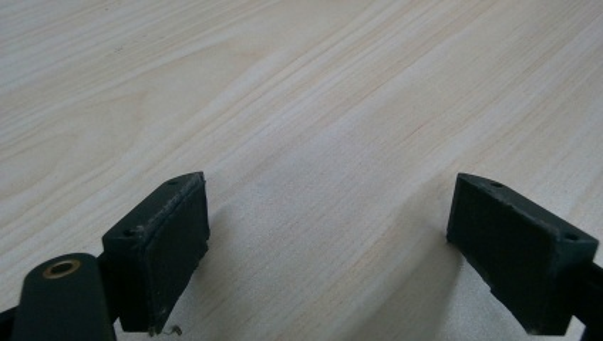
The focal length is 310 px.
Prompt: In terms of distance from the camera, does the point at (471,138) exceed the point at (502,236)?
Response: Yes.

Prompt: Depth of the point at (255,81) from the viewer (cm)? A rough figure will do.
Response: 14 cm.

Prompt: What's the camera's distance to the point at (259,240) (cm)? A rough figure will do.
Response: 10 cm.

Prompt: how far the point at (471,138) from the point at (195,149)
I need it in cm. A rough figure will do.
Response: 11 cm.

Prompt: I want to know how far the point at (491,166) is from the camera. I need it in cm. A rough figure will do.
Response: 12 cm.

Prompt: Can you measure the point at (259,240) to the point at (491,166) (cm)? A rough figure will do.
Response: 9 cm.

